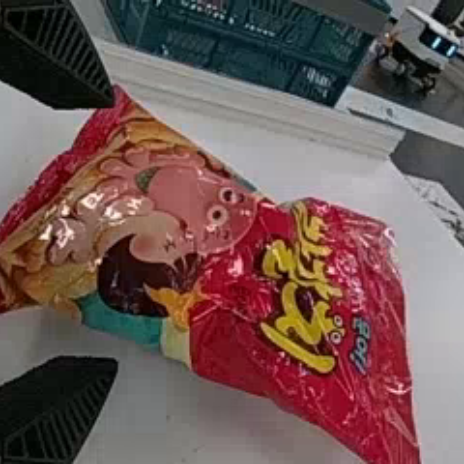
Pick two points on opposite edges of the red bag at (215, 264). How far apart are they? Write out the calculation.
Physical size ≈ 20.9 cm
Endpoints: (29, 191), (403, 338)
Size in the image = √((403 - 29)² + (338 - 191)²) = 402 px
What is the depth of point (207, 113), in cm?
45.1
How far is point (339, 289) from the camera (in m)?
0.225
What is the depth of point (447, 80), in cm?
702.5
